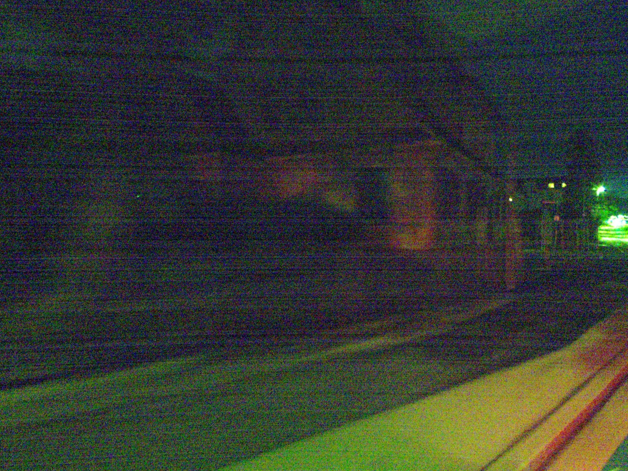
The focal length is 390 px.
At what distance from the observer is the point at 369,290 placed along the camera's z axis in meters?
7.15

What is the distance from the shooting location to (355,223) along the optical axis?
38.8ft

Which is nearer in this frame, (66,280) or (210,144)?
(66,280)

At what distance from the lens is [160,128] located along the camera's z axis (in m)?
6.59

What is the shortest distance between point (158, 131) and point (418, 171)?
7925mm

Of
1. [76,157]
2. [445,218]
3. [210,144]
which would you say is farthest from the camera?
[210,144]

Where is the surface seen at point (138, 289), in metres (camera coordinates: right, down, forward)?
(-2.73, 0.81, 6.30)

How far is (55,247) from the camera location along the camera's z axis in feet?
12.2

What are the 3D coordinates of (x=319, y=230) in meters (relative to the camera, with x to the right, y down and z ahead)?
(0.17, -0.13, 11.47)

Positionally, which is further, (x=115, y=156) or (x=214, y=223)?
(x=214, y=223)

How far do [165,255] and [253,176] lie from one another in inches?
206

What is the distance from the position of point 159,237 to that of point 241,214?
13.6 ft

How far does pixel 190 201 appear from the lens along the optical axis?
12.6 metres

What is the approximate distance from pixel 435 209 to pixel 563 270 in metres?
6.17

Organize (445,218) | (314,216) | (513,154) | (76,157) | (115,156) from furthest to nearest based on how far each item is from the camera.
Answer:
(445,218), (314,216), (513,154), (115,156), (76,157)

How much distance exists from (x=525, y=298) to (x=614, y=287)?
3.95 m

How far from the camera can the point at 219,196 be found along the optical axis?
476 inches

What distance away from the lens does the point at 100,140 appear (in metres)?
5.61

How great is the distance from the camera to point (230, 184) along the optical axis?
14678mm

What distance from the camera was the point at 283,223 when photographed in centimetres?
1168

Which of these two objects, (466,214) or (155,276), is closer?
(155,276)

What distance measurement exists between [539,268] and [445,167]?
5590 mm

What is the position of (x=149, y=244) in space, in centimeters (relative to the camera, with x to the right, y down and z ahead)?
(-557, 31, 1368)
